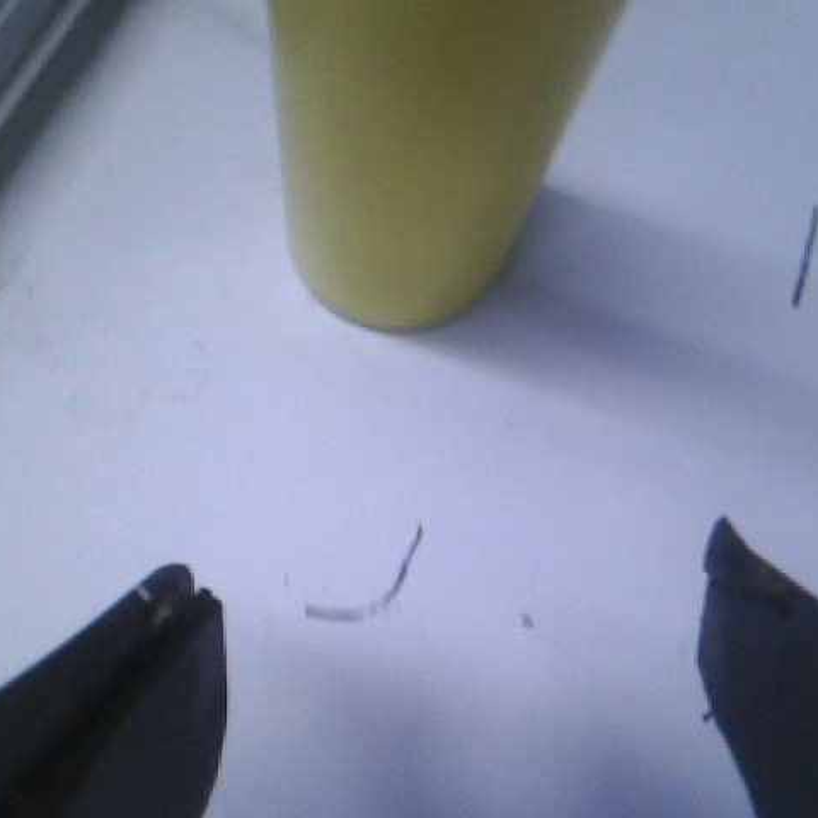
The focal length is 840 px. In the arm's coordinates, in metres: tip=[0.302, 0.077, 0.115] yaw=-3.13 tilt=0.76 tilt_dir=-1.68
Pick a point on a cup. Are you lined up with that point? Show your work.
Cup: at (423, 109)
Where the gripper would land if lowered vertically: (414, 674)
Error right in the picture: about -0.005 m
Error up in the picture: about 0.079 m
Picture right, in the arm's axes = (cos(yaw), sin(yaw)) = (cos(-3.13), sin(-3.13)) = (-1.000, -0.012)
Picture up, in the arm's axes = (-sin(yaw), cos(yaw)) = (0.012, -1.000)
Move = error right * picture right + error up * picture up = -0.005 * (-1.000, -0.012) + 0.079 * (0.012, -1.000) = (0.006, -0.079) m
New position = tip + move = (0.302, 0.077) + (0.006, -0.079) = (0.308, -0.002) m
Length of the move = sqrt(0.006^2 + (-0.079)^2) = 0.079 m
Lined up (within 0.02 m)? 0.079 >= 0.02, so no
